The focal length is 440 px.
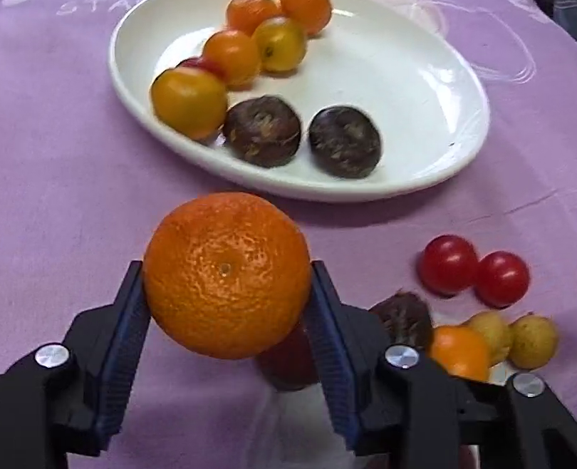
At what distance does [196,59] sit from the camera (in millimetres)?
234

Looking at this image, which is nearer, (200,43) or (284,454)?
(284,454)

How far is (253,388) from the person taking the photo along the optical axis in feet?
0.561

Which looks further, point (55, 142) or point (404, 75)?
point (404, 75)

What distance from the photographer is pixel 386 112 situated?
285mm

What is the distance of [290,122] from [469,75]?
157mm

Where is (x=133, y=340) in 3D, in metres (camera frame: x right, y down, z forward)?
(-0.035, 0.026, 0.096)

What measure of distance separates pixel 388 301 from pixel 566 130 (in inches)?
11.14

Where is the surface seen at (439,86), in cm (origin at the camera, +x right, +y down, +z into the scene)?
(11.7, -10.6, 30.3)

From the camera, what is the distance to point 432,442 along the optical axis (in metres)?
0.065

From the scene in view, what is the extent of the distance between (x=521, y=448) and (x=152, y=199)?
0.195 meters

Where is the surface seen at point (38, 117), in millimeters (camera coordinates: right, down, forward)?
(-152, -68, 229)

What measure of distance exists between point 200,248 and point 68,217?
129mm

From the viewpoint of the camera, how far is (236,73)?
0.830 feet

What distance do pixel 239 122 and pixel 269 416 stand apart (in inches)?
5.58

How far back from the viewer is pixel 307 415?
168mm

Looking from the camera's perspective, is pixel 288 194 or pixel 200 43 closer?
pixel 288 194

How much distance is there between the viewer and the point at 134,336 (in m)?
0.097

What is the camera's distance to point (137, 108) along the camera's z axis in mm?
199

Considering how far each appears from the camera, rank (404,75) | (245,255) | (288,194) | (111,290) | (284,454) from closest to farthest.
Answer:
(245,255), (284,454), (111,290), (288,194), (404,75)

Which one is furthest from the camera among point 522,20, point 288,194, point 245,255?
point 522,20

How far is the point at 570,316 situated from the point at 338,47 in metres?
0.261

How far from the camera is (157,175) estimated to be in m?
0.223
